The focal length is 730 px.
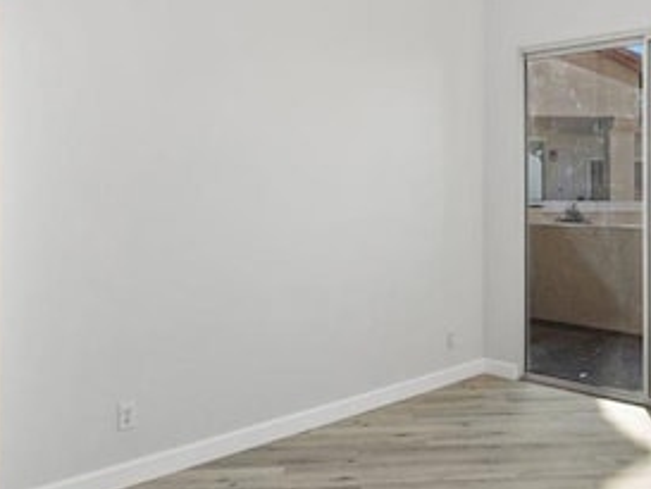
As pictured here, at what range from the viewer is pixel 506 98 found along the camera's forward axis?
508 cm

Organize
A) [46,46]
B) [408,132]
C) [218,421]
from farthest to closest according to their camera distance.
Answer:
[408,132] → [218,421] → [46,46]

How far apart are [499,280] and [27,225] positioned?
3.09 metres

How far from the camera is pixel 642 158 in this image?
4.34 metres

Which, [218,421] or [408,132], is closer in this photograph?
[218,421]

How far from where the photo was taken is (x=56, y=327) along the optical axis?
3.42 m

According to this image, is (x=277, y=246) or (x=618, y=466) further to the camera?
(x=277, y=246)

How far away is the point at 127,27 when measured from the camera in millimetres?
3519

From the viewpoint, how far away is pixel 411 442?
3.98m

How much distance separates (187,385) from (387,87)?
2122mm

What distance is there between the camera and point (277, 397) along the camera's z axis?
164 inches

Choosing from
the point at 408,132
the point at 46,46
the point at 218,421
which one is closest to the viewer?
the point at 46,46

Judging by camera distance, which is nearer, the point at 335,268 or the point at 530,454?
the point at 530,454

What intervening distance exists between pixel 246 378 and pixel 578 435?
1.82 m

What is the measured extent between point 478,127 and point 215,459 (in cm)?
283

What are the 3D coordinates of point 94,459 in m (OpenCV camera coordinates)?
(-0.97, 0.94, 3.55)

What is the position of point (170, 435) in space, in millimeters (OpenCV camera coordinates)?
(-699, 905, 3777)

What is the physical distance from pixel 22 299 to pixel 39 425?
534 millimetres

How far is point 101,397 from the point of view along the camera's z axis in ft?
11.7

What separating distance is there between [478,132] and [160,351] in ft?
8.90

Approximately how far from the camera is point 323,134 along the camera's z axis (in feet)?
14.0

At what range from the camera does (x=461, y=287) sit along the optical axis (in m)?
5.14

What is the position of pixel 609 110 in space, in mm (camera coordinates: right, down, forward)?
(1871, -885, 4535)
